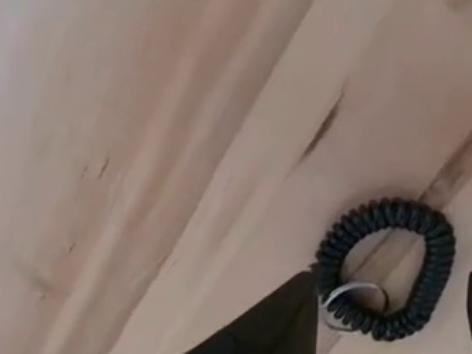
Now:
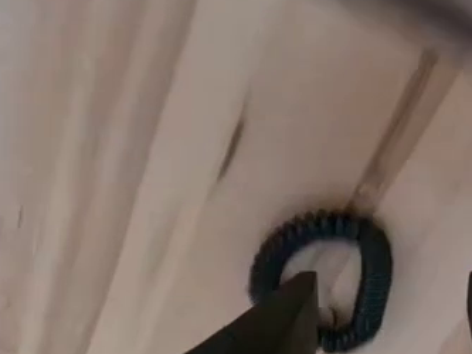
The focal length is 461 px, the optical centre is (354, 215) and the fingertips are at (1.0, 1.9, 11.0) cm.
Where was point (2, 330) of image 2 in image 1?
[58, 276]
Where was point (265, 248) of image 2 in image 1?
[338, 227]
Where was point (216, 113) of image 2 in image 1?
[312, 99]
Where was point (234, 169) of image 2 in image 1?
[318, 151]
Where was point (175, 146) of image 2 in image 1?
[266, 123]
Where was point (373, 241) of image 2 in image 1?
[439, 233]
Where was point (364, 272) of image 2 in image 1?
[426, 262]
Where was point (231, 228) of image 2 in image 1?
[306, 205]
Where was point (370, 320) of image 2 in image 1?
[422, 309]
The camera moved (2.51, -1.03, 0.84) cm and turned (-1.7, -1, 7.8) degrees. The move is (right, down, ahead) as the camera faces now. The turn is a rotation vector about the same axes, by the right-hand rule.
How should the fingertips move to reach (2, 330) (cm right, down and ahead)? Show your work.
Match in image 1: (58, 276)
Lens distortion: small
Corrected for the turn = (58, 276) rotated by (1.7, 1, -7.8) degrees = (80, 300)
Shift in x = 80 − 2 = 78 px
Pixels from centre = 80 − 354 = -274 px
Depth = (focal length × move right − pixels from centre × move ahead) / shift = (461 × 2.51 − (-274) × 0.84) / 78 = (1157.11 − (-230.16)) / 78 = 1387.27 / 78 = 17.8 cm
Right of the camera ≈ -13.8 cm
Down from the camera ≈ 4.5 cm
Offset = (right, down, depth) − fingertips = (-13.8, 4.5, 17.8) − (1.0, 1.9, 11.0) = (-14.8, 2.6, 6.8) cm
Would closing now pinch that exact spot? no
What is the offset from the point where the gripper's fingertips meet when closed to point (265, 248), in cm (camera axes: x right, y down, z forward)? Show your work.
Match in image 1: (338, 227)
Lens distortion: small
Corrected for the turn = (338, 227) rotated by (1.7, 1, -7.8) degrees = (347, 215)
Shift in x = 347 − 265 = 82 px
Pixels from centre = 347 − 354 = -7 px
Depth = (focal length × move right − pixels from centre × move ahead) / shift = (461 × 2.51 − (-7) × 0.84) / 82 = (1157.11 − (-5.88)) / 82 = 1162.99 / 82 = 14.2 cm
Right of the camera = (x − centre x) × depth / focal length = (265 − 354) × 14.2 / 461 = -2.7 cm
Down from the camera = (y − centre y) × depth / focal length = (248 − 215) × 14.2 / 461 = 1.0 cm
Offset = (right, down, depth) − fingertips = (-2.7, 1.0, 14.2) − (1.0, 1.9, 11.0) = (-3.7, -0.9, 3.2) cm
Would closing now pinch that exact spot? no
